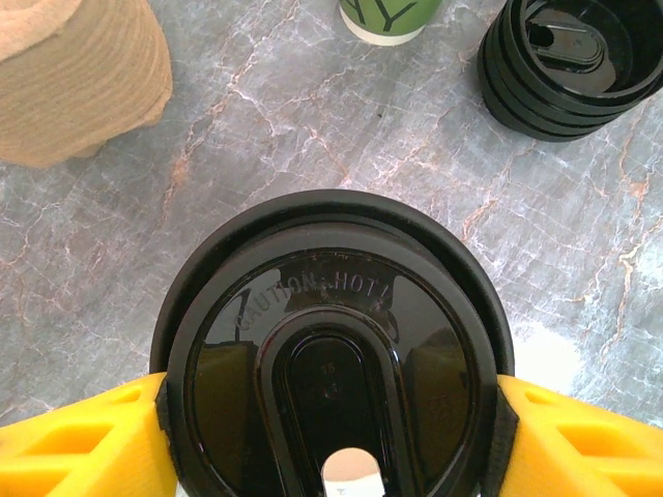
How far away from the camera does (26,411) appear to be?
0.747ft

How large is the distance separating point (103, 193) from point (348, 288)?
0.711 feet

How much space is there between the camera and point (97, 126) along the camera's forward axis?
191mm

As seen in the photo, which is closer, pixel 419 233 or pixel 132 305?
pixel 419 233

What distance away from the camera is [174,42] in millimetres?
259

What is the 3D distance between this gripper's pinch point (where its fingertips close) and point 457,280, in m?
0.041

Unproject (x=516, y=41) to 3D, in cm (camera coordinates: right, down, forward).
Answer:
(9.7, -10.6, 20.6)

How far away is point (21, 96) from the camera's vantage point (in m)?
0.153

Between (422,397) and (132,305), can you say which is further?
(132,305)

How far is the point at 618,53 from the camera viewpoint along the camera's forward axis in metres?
0.224

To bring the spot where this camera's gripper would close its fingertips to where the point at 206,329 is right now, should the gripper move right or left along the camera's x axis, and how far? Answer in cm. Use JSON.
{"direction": "left", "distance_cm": 2.6}

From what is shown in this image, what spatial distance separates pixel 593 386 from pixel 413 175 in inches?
6.45

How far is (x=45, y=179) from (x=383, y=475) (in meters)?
0.260

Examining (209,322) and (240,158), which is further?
(240,158)

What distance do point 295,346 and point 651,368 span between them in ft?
0.846

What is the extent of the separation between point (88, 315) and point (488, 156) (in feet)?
0.852

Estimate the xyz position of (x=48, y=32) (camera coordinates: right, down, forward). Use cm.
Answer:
(-9.4, -7.3, 13.6)

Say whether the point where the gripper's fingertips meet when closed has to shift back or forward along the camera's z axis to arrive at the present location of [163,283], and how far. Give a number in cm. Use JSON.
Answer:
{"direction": "forward", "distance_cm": 14.6}

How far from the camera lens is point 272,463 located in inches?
3.27

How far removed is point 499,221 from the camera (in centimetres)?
24.9

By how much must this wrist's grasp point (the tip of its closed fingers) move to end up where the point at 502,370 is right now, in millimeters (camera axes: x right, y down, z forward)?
(40, -6, 2)

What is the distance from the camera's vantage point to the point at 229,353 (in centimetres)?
8.5

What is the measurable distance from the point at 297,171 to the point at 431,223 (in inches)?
6.44

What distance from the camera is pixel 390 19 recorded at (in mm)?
231

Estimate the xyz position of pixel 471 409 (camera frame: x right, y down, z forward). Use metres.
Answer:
(0.030, 0.033, 0.084)
